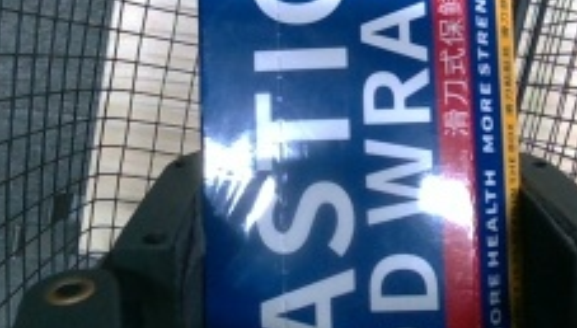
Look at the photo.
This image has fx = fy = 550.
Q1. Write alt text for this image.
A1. Close-up of a blue food wrap box between dark gripper jaws, with wire mesh around it.

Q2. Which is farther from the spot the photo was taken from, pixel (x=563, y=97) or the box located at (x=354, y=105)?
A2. Pixel (x=563, y=97)

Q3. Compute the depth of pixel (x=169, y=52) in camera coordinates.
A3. 29 centimetres

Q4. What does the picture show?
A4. A shiny blue box of plastic food wrap with white lettering sits between dark gripper jaws, with black wire mesh on both sides.

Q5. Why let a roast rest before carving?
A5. Resting lets the juices settle back into the meat, so less runs out when it is cut.

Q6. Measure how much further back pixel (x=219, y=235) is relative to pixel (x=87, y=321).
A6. 2 centimetres

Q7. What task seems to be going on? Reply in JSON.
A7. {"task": "grasping or handling a box of food wrap"}

